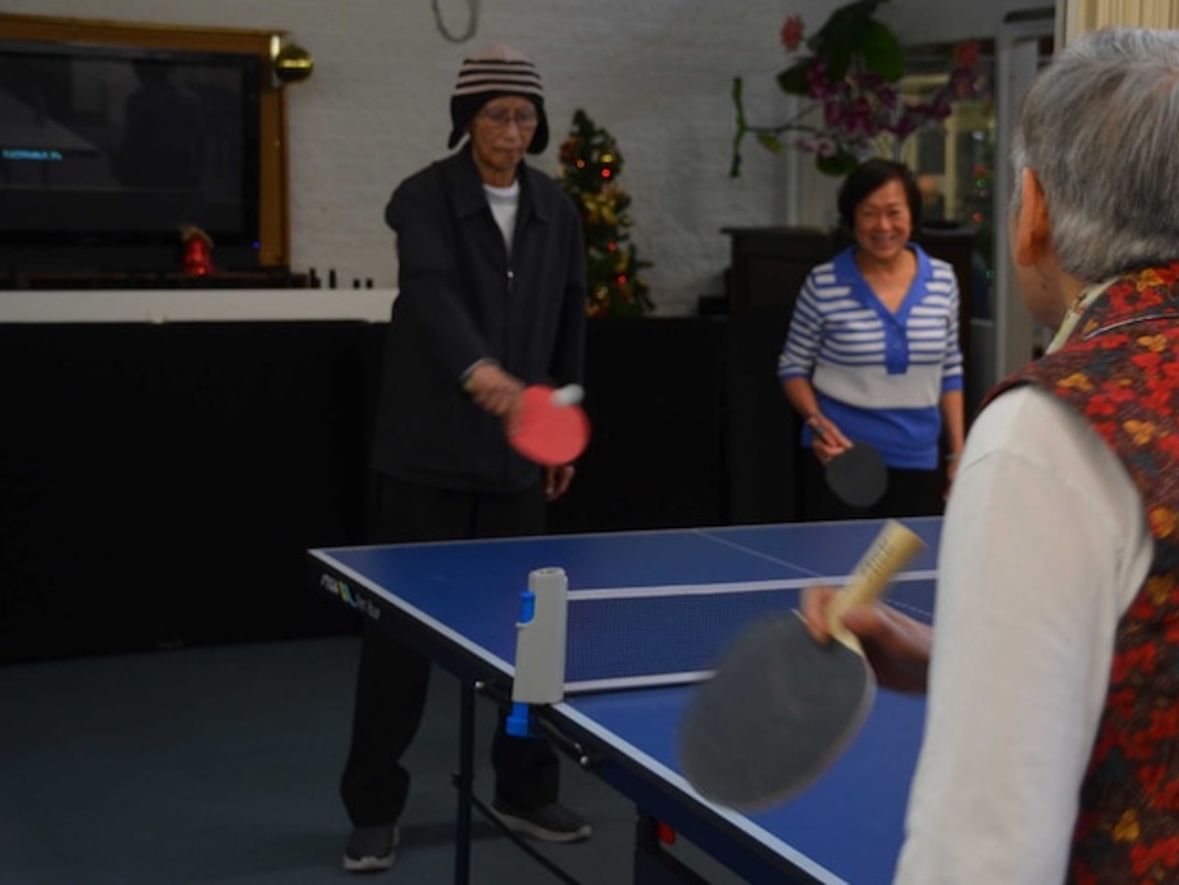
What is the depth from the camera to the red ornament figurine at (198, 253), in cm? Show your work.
Edge pixels: (195, 226), (199, 277)
Real span parallel to the image plane ≈ 19.0 cm
Span in the image = √((199 − 195)² + (277 − 226)²) = 51 px
Focal length ≈ 2020 px
Distance = focal length × real span / span in the image = 2020 × 19.0 / 51 = 752.5 cm
